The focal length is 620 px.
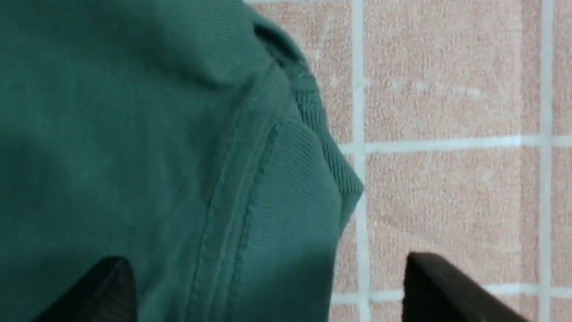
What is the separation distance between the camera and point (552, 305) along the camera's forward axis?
0.176 meters

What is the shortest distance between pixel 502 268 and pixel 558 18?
68 mm

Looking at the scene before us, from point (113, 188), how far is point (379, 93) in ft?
0.236

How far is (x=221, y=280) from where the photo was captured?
0.444 ft

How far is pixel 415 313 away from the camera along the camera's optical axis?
11.2 centimetres

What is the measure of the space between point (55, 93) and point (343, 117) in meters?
0.072

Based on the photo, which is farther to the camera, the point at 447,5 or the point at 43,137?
the point at 447,5

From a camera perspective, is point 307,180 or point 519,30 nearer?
point 307,180

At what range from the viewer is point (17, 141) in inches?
5.36

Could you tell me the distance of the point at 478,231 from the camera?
0.171m

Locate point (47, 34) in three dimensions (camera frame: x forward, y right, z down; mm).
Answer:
(133, -53, -28)

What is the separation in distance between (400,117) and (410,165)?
13mm

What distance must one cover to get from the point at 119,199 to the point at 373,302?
76 mm

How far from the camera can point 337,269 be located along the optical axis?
0.555 ft

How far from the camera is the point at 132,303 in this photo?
0.113 metres

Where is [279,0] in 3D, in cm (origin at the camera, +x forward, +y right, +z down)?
(15.7, -0.2, -4.1)

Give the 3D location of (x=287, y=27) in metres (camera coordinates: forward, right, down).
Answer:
(0.158, 0.000, -0.034)

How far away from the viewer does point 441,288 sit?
100mm

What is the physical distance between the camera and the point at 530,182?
170 mm

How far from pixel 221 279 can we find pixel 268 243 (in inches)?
0.51

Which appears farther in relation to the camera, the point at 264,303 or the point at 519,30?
the point at 519,30
